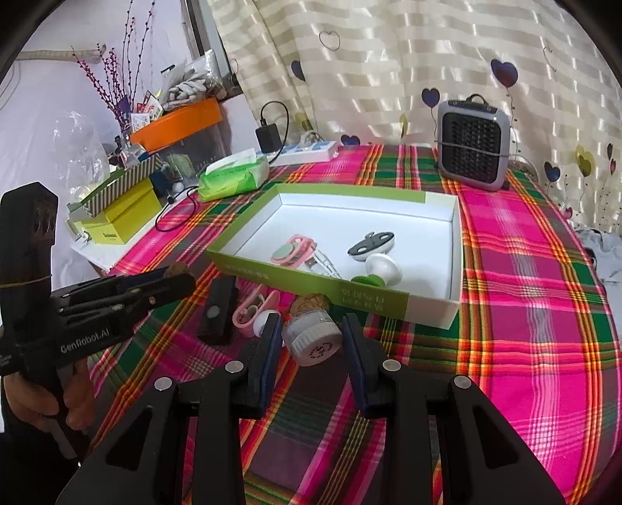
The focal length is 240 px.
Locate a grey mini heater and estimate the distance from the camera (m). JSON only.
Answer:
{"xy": [472, 146], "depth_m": 0.259}

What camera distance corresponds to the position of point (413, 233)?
24.3cm

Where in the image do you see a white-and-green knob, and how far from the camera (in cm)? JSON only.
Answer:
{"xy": [379, 270], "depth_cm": 18.3}

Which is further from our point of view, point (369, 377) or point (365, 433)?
point (365, 433)

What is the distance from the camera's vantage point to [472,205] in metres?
0.265

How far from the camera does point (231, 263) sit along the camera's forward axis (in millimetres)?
231

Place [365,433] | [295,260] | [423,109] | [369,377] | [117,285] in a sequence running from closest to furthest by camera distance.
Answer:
1. [369,377]
2. [365,433]
3. [117,285]
4. [295,260]
5. [423,109]

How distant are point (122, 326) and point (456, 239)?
0.264 metres

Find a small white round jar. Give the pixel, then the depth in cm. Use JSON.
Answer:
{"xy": [313, 337], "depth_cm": 10.4}

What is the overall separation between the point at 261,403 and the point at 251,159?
430 mm

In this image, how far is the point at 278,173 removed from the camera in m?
0.473

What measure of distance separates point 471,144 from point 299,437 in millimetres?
396

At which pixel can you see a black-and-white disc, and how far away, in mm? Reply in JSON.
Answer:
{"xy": [371, 243], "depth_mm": 218}

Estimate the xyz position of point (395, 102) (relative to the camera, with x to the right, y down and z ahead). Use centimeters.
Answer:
(18.3, -33.8, 40.7)

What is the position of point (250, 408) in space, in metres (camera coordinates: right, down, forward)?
(-0.019, 0.047, 0.064)

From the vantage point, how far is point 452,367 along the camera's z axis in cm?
13.4

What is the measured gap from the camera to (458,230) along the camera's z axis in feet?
0.628

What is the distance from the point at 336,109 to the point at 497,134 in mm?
358

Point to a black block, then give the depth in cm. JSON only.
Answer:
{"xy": [216, 311], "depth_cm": 19.2}

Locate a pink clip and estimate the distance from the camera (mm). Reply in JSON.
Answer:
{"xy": [293, 253], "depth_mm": 229}

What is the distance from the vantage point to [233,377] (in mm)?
71

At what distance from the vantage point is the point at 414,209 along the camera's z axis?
257mm

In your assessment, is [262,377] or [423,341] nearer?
[262,377]
